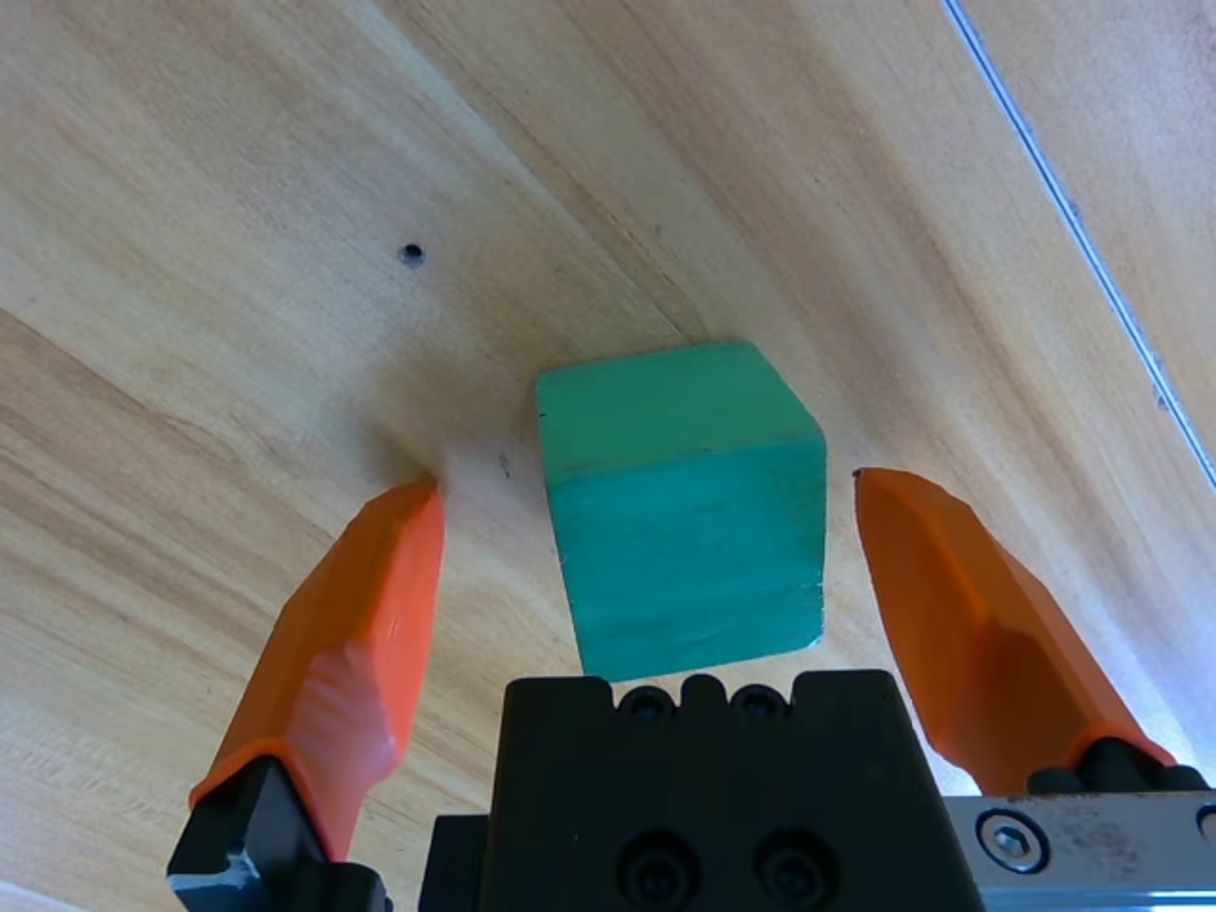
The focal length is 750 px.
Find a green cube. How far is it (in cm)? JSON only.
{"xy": [683, 506], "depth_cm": 10.7}
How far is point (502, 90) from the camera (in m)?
0.115
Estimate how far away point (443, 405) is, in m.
0.139
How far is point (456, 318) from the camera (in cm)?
13.2
